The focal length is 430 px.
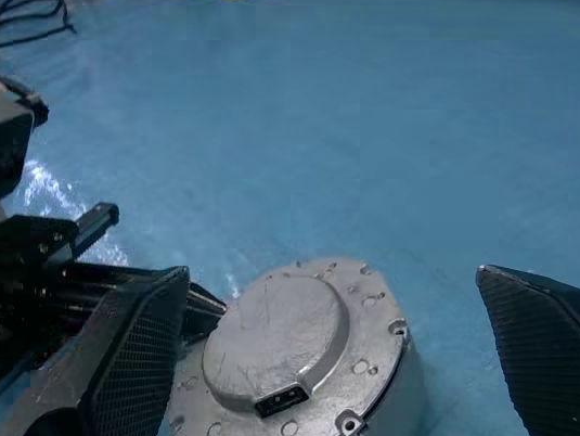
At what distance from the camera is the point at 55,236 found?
0.601 ft

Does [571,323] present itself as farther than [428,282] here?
No

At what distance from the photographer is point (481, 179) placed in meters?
0.26

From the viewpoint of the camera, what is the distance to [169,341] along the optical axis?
8.6 centimetres

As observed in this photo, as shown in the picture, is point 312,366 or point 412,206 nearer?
point 312,366

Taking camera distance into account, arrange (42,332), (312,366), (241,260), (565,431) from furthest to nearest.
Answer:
(241,260), (42,332), (312,366), (565,431)

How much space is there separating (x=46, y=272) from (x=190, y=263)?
0.09 meters

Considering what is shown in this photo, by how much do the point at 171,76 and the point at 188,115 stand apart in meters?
0.10

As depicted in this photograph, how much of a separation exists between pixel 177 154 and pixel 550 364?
311 mm

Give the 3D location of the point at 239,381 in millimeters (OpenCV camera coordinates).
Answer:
(-16, 53, 136)

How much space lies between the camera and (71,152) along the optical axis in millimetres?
383

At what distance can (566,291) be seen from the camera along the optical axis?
7.7 centimetres

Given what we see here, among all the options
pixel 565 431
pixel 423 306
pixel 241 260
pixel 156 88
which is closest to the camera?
pixel 565 431

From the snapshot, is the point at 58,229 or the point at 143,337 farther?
the point at 58,229

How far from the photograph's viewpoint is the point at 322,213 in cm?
26.8

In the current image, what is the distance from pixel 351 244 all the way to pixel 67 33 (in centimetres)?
62.5

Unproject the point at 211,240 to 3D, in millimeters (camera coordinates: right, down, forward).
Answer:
(-49, 14, 267)

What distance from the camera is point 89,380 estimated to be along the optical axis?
59mm

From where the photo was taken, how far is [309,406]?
0.424ft

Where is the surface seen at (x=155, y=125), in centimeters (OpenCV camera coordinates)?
(-12.2, -8.4, 38.8)

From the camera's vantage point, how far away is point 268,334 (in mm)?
146

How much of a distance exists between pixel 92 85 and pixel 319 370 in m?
0.47

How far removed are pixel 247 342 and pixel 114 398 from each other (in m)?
0.09
